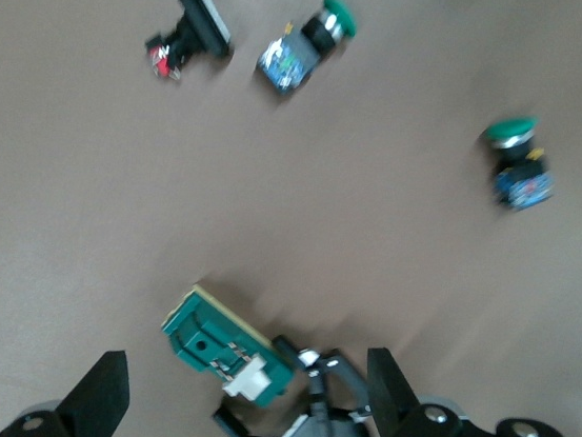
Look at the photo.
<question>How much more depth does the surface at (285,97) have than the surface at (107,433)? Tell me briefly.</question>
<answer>About 20.9 centimetres.</answer>
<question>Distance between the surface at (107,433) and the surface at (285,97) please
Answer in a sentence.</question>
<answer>They're about 27.6 centimetres apart.</answer>
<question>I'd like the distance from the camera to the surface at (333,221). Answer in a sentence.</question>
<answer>It's 37.0 centimetres away.</answer>
